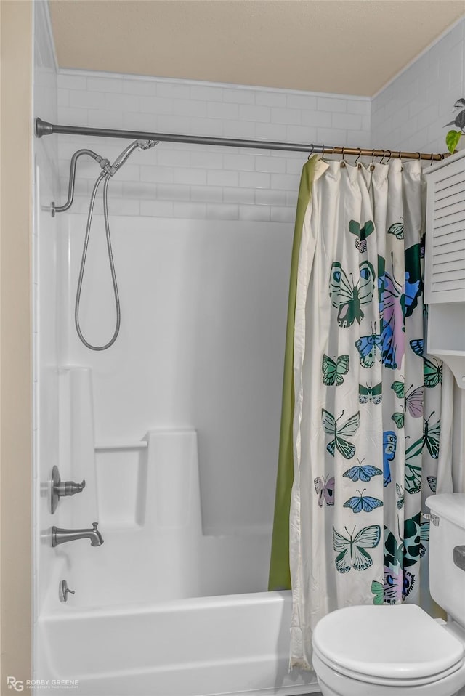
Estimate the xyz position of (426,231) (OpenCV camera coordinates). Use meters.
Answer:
(0.73, -0.44, 2.18)

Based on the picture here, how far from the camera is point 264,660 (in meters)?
2.02

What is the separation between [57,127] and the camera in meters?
1.90

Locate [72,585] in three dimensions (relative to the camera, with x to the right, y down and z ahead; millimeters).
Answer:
(-679, 1005, 2441)

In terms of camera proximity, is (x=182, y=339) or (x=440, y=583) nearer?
(x=440, y=583)

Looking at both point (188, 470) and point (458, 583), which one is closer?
point (458, 583)

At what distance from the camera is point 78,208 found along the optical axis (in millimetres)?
2658

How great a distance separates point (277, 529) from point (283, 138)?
1876mm

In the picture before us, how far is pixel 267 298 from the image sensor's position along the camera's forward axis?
2.87 m

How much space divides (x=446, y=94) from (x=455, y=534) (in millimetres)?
1691

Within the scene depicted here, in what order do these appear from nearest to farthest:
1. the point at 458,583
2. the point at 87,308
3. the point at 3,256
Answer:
the point at 3,256
the point at 458,583
the point at 87,308

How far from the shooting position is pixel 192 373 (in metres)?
2.80

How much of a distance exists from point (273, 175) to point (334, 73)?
1.75ft

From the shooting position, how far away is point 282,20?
7.24 ft

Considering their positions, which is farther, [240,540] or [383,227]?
[240,540]

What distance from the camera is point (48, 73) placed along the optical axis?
2131mm

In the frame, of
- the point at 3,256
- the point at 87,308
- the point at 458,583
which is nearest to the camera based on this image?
the point at 3,256

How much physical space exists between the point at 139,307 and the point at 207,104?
104 centimetres

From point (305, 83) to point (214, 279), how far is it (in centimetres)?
105

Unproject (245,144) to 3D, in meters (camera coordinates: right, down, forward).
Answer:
(0.05, -0.74, 2.10)

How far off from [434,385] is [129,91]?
6.28 feet

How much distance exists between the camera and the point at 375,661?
1633 mm

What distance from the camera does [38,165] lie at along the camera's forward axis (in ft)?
5.70
